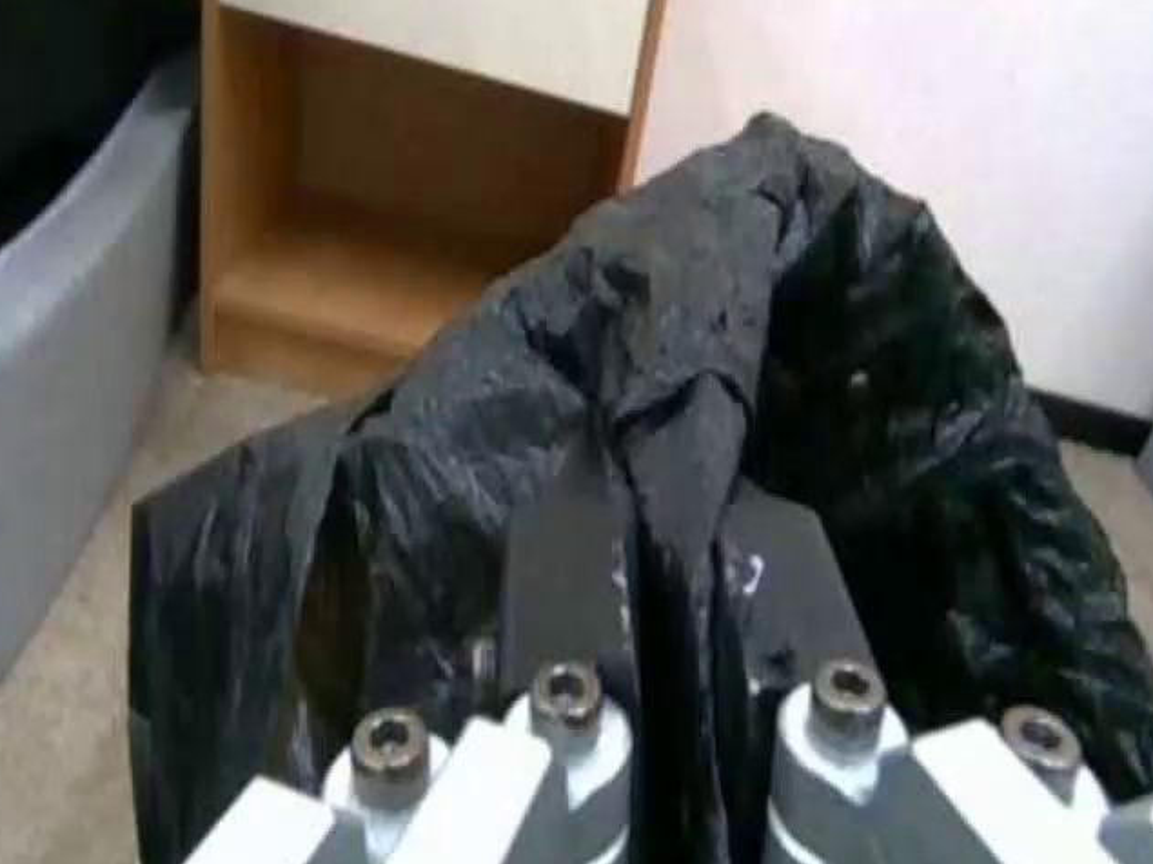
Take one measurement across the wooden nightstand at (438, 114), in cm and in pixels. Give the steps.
Real span ≈ 39.9 cm
Edges: (204, 112), (644, 116)
Apparent span = √((644 − 204)² + (116 − 112)²) = 440 px
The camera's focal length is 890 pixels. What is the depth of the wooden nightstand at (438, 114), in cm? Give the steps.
Depth = focal length × real span / apparent span = 890 × 39.9 / 440 = 80.7 cm
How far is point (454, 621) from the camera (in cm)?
13.1
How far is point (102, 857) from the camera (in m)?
0.51
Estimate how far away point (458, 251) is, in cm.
108.2
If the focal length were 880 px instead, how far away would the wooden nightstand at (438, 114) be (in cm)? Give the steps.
Depth = focal length × real span / apparent span = 880 × 39.9 / 440 = 79.8 cm
